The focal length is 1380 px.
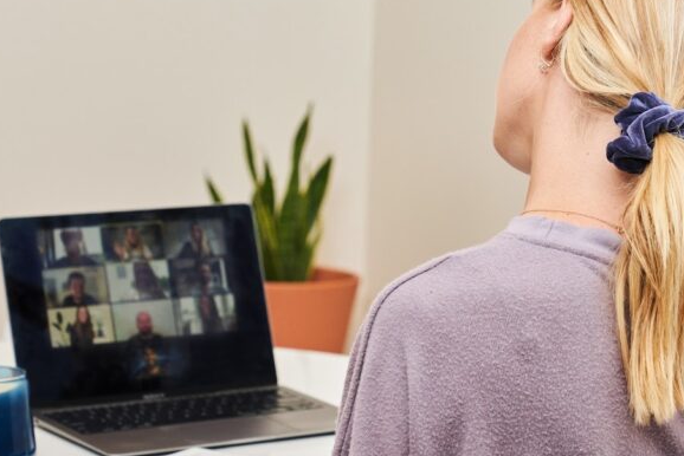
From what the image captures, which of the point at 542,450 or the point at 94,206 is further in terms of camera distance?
the point at 94,206

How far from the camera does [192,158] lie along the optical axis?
9.77 feet

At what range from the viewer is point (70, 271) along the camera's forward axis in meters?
1.79

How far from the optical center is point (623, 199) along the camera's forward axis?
1095 millimetres

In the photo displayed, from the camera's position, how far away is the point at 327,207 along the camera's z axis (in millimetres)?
3156

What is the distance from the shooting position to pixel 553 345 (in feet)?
3.33

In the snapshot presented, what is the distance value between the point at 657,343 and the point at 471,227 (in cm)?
182

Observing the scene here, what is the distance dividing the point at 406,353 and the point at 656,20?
329 mm

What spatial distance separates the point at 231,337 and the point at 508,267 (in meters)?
0.88

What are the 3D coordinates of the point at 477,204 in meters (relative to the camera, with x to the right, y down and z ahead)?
(0.28, -0.05, 2.79)

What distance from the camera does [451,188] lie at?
9.41 ft

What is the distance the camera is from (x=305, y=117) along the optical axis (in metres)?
2.91

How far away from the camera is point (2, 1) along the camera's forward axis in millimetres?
2759

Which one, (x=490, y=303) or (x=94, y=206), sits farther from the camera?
(x=94, y=206)

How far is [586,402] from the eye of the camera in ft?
3.32

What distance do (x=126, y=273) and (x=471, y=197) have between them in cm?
113

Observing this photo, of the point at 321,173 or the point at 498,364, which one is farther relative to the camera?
the point at 321,173

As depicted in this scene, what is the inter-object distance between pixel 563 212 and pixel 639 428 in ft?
0.60

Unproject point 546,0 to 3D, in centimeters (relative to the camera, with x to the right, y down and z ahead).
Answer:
(18, -20, 118)

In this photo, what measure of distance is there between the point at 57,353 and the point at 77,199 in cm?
115

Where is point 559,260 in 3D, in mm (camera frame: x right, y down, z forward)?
(166, 25, 1050)
